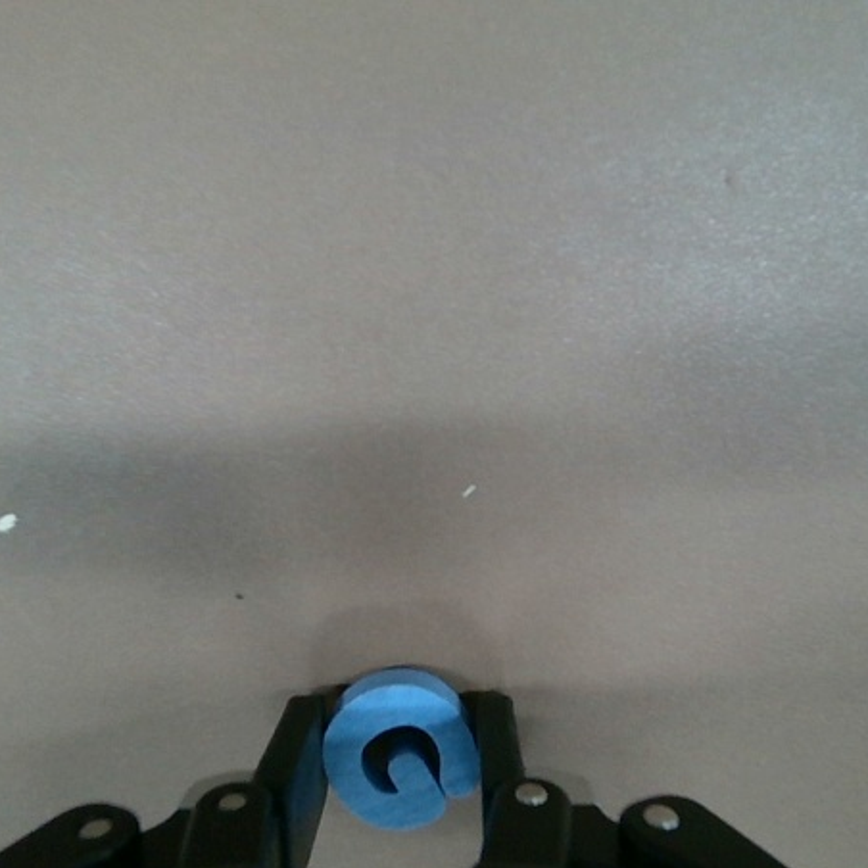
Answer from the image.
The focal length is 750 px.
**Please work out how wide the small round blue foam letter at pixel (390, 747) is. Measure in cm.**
Approximately 3.0 centimeters.

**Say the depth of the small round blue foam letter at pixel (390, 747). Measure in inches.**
Around 5.9 inches.

